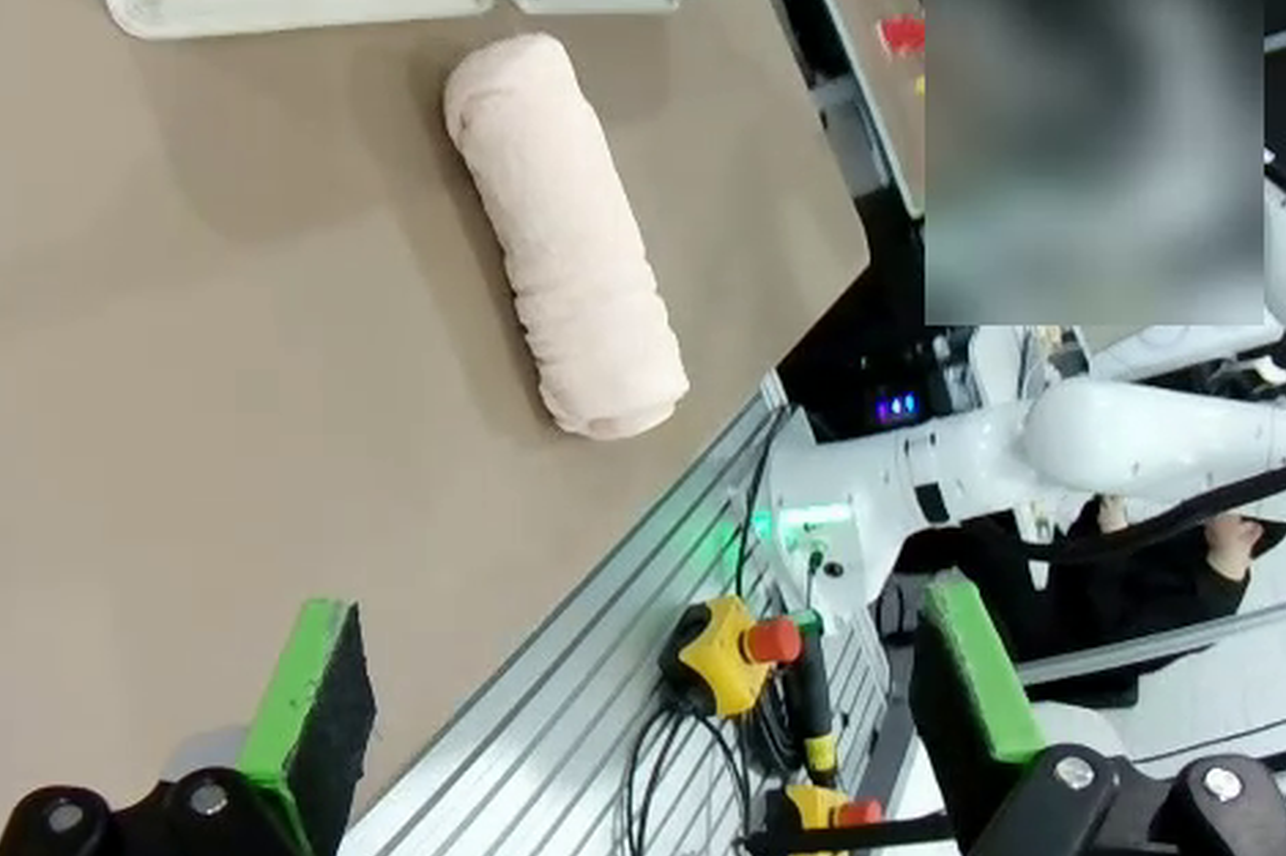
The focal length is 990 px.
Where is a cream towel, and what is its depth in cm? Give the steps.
Location: (523, 121)
Edges: (496, 46), (633, 432)
Span in pixels = sqrt((633 - 496)**2 + (432 - 46)**2) = 410 px
Actual span ~ 21.2 cm
Distance = focal length * actual span / span in pixels = 990 * 21.2 / 410 = 51.2 cm
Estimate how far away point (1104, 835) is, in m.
0.09
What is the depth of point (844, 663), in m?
1.09
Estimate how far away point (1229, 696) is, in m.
2.37
